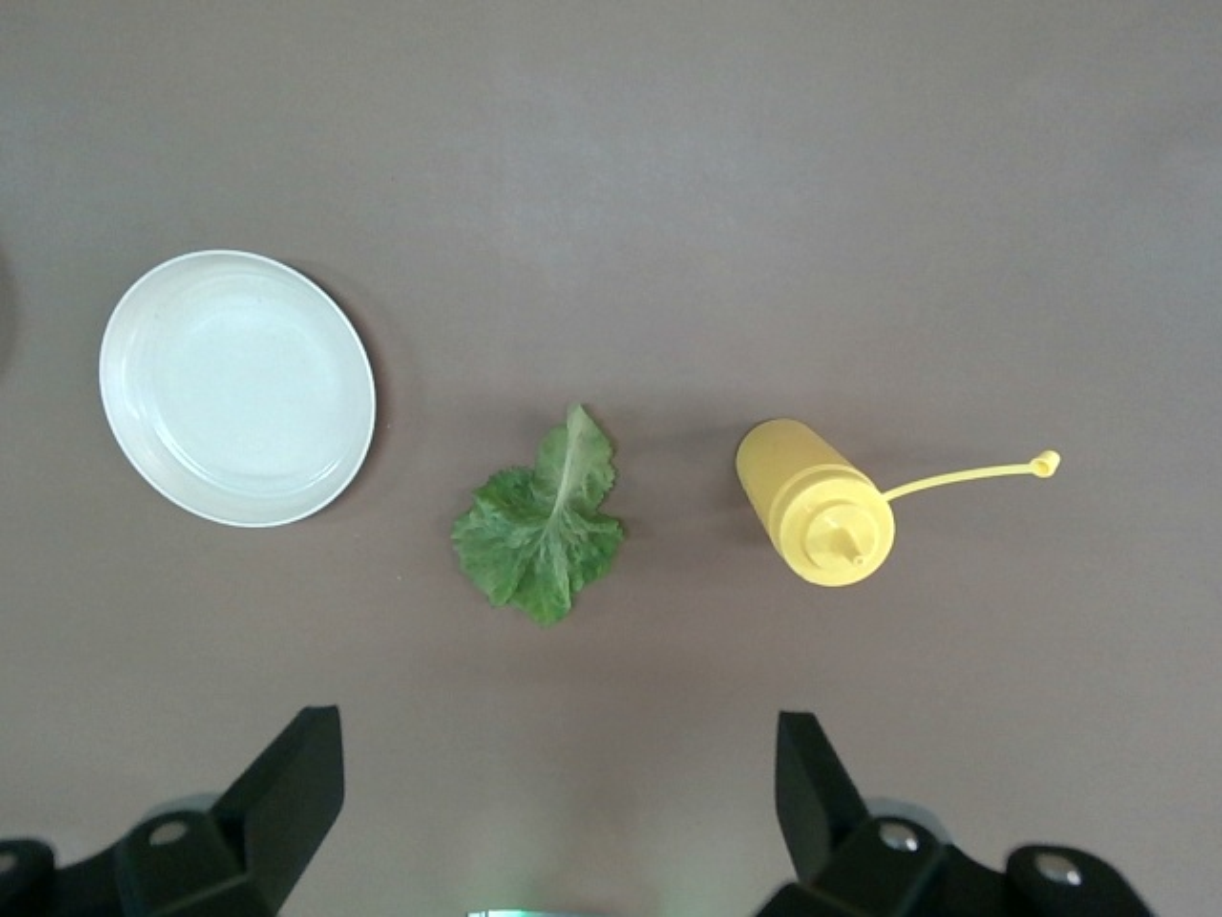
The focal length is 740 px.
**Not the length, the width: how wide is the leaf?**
It's about 13.9 cm across.

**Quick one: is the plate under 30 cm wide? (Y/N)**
Y.

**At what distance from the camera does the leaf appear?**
Maybe 55.2 cm.

